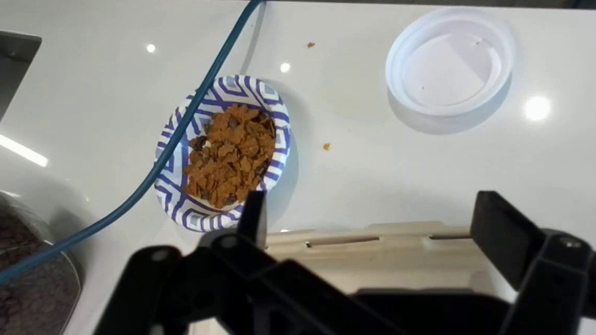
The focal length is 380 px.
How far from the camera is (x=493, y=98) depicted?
0.941ft

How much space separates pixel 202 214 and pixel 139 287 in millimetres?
255

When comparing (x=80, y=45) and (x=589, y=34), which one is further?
(x=80, y=45)

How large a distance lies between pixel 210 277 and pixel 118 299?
0.03 metres

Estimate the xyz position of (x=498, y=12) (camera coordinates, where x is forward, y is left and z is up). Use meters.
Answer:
(0.305, -0.158, 0.123)

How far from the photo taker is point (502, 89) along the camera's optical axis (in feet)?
0.94

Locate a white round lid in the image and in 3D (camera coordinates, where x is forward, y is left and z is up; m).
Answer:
(450,64), at (0.309, -0.122, 0.082)

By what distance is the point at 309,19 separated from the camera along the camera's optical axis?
1.284 ft

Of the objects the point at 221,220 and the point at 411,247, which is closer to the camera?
the point at 411,247

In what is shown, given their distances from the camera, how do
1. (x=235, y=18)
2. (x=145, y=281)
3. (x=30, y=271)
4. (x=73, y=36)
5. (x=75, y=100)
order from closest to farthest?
(x=145, y=281) < (x=30, y=271) < (x=235, y=18) < (x=75, y=100) < (x=73, y=36)

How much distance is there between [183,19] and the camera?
48.9 cm

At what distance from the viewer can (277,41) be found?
0.40 m

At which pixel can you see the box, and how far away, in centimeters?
[376,261], 23.6 centimeters

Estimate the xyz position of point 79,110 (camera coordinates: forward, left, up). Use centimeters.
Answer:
(53.6, 30.5, 8.0)

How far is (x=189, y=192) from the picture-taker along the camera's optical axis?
0.38 meters

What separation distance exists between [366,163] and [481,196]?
0.16 metres

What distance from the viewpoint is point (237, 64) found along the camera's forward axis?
41.9 cm

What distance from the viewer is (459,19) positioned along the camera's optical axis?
0.30m

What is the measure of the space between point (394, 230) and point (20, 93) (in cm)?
65.4

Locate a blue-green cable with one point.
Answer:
(188, 119)
